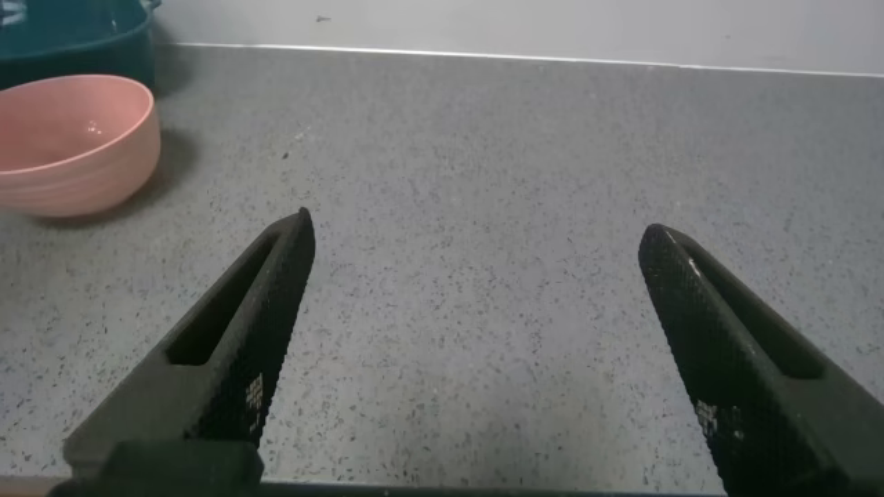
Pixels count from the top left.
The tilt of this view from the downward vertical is 44 deg.
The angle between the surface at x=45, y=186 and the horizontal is 76 deg.
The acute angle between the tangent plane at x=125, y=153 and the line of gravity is 14 deg.
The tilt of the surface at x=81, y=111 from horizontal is 61 deg.
